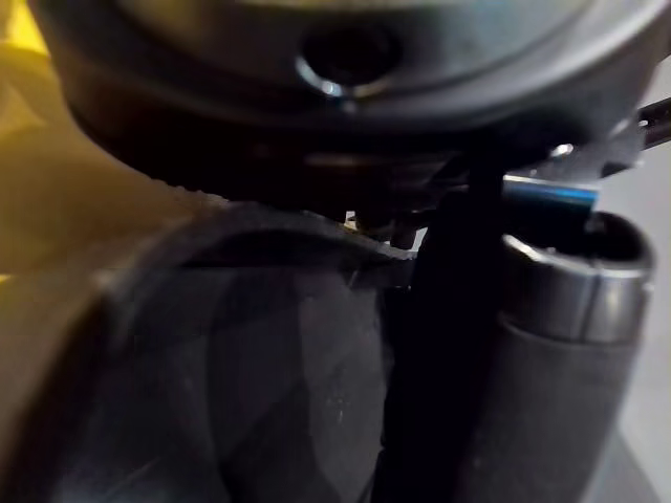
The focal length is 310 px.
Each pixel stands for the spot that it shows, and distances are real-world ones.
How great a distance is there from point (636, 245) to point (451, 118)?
0.118 feet

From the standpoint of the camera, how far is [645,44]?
41 millimetres

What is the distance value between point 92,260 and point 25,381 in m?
0.04

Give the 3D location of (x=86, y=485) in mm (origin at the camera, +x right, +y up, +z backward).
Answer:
(-70, -58, -82)

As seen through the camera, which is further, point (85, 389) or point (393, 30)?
point (85, 389)

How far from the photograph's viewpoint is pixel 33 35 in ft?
0.25

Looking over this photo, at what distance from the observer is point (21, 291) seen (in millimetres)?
87

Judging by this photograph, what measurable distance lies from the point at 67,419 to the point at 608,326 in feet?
0.41

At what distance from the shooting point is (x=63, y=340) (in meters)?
0.08

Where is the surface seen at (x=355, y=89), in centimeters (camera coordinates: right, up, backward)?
(0.1, 2.5, -4.3)

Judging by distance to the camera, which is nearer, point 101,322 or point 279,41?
point 279,41

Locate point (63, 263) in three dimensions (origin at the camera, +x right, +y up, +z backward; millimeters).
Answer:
(-86, 2, -93)

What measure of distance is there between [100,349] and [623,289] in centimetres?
12.2

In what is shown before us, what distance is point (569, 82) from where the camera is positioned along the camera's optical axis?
0.139ft

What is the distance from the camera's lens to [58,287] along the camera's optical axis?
88 mm

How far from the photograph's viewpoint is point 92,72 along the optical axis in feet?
0.14

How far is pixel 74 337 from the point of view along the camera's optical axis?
8.2cm

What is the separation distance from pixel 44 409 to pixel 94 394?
0.055 feet

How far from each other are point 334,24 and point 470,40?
0.02 m

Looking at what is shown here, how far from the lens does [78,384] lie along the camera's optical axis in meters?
0.09

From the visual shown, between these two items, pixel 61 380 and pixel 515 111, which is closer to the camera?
pixel 515 111
